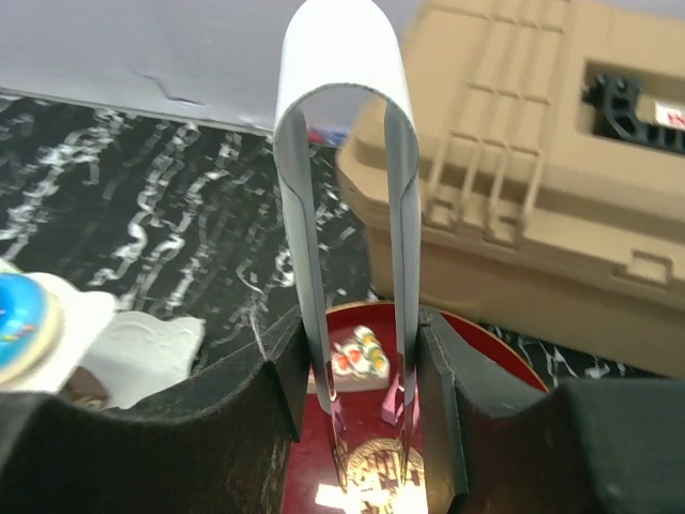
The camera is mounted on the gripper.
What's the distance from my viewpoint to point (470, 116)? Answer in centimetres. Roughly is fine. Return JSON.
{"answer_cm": 27}
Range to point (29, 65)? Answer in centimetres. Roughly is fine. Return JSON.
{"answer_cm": 65}
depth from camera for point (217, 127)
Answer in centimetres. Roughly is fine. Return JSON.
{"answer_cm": 60}
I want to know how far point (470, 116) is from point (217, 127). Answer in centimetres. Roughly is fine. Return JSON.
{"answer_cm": 41}
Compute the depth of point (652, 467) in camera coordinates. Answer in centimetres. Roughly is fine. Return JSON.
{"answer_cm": 3}
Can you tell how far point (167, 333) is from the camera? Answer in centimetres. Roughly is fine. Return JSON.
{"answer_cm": 43}
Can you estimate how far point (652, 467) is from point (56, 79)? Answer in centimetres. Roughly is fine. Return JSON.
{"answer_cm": 78}
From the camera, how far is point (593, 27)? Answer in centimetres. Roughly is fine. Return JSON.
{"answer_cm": 32}
